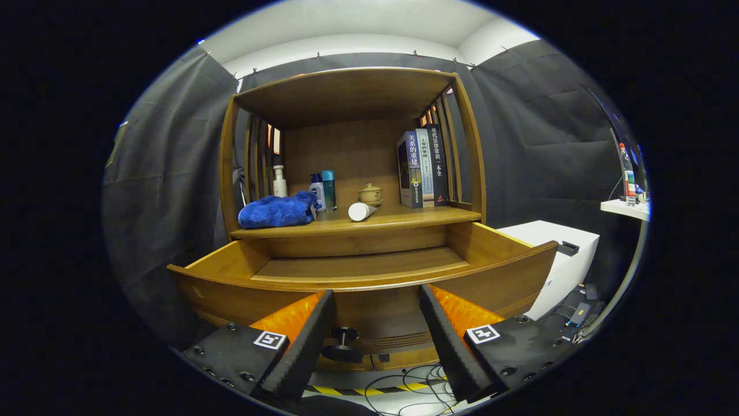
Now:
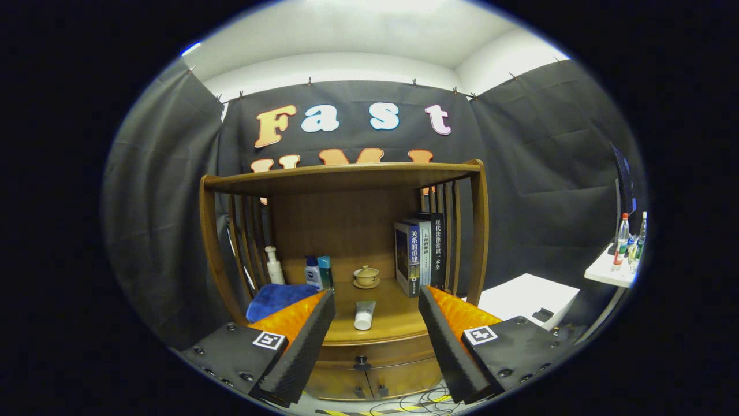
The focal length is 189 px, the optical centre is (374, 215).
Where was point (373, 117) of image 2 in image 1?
hidden
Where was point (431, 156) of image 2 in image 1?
hidden
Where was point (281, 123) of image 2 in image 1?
hidden
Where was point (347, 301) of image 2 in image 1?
hidden
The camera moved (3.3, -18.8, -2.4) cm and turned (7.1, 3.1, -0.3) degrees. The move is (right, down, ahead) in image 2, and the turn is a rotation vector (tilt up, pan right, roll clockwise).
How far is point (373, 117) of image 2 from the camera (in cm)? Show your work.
Same point in image 1: hidden, so can't triangulate
Estimated depth ≈ 103.7 cm
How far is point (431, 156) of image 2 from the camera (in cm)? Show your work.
Same point in image 1: hidden, so can't triangulate
Estimated depth ≈ 110.7 cm
